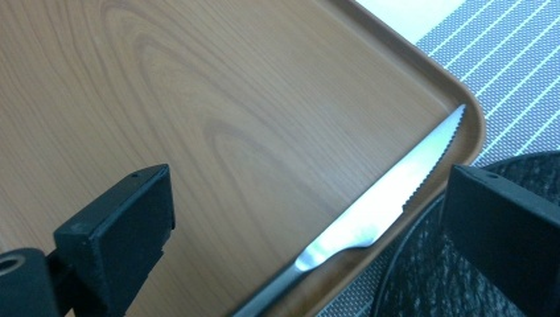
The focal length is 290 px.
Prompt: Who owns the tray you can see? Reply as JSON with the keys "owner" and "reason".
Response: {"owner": null, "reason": "The photo doesn't show who owns the tray, so I can't tell."}

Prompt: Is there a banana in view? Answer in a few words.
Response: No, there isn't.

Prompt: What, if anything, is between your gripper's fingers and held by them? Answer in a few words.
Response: Nothing, the gripper is open.

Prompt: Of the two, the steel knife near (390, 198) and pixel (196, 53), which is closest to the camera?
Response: steel knife near (390, 198)

